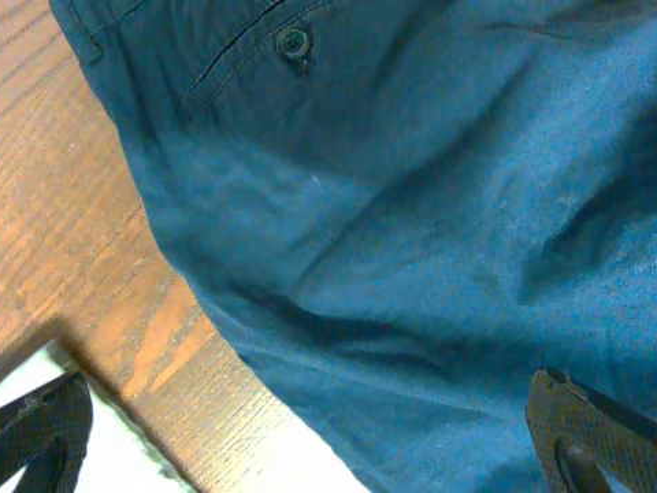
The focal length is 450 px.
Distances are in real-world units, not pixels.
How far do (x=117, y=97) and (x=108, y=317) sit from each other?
133mm

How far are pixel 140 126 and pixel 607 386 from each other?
253 mm

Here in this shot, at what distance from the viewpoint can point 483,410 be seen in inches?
7.78

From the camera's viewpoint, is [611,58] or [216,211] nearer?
[611,58]

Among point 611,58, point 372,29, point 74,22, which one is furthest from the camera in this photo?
point 74,22

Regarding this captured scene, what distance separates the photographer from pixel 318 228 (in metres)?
0.213

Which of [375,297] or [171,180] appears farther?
[171,180]

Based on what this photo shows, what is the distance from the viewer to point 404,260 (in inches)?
7.80

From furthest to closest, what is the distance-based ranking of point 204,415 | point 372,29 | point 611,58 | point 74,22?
point 204,415 → point 74,22 → point 372,29 → point 611,58

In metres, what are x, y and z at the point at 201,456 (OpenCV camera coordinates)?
(-0.079, 0.131, 0.272)

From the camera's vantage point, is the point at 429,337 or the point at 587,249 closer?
the point at 587,249

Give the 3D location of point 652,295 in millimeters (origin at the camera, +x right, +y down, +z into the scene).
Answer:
(115, 17, 162)

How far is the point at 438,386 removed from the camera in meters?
0.199

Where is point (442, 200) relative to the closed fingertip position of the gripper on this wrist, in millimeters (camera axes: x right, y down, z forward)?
(52, -53, 91)

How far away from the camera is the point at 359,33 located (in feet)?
0.630

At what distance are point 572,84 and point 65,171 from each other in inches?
10.96

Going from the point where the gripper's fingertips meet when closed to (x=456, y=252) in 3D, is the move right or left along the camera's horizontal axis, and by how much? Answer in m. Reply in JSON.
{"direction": "right", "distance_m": 0.058}

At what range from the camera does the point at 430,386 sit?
0.657 feet

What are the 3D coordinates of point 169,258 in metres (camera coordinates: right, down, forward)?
(-0.086, 0.006, 0.235)

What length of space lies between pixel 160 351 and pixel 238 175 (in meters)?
0.126

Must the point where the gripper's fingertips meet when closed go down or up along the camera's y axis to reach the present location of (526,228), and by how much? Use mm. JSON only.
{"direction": "up", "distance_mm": 42}

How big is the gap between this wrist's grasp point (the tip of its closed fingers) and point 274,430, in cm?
19.4

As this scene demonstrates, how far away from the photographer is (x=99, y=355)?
0.897 feet

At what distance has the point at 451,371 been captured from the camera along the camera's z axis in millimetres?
199

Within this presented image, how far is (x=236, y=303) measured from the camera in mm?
224

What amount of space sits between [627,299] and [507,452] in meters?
0.092

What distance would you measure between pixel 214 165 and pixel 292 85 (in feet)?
0.200
